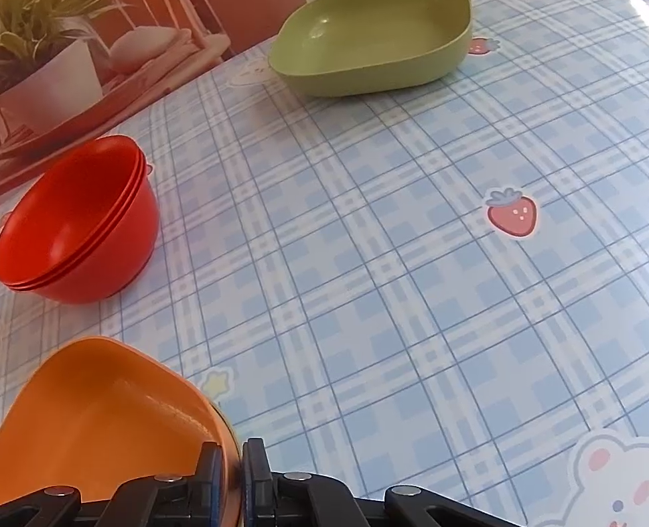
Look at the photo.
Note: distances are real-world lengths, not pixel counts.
line length the spot at pixel (350,371) to the spot at pixel (74,114) = 550 mm
the spot at pixel (76,212)/the spot at pixel (184,434) closer to camera = the spot at pixel (184,434)
the spot at pixel (648,426) range from camera = 154 mm
the spot at pixel (292,142) compared to the spot at pixel (350,371), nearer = the spot at pixel (350,371)
sensor-to-spot at pixel (265,195) distance = 299 mm
camera-to-spot at pixel (74,114) distance = 576 mm
